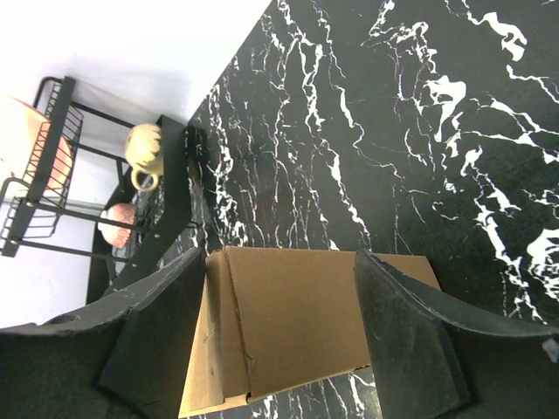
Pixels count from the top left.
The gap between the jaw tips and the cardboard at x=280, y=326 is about 1.1 in.
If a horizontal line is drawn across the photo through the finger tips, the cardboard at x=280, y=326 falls below it.
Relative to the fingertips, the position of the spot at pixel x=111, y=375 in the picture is lower.
